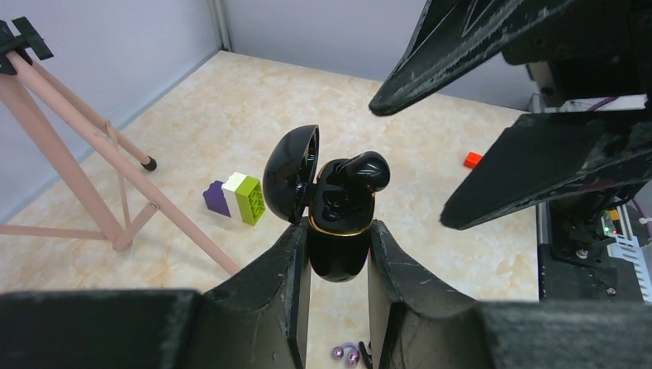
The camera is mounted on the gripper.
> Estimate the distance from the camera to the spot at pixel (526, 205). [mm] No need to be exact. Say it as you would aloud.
One hundred thirty-eight millimetres.
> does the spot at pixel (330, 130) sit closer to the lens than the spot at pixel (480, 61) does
No.
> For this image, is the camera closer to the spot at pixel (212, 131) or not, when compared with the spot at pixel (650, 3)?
No.
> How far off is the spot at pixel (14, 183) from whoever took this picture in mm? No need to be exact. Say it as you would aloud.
Five hundred thirty-three millimetres.
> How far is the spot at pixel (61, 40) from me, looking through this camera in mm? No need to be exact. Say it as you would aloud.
Five hundred fifty-two millimetres.
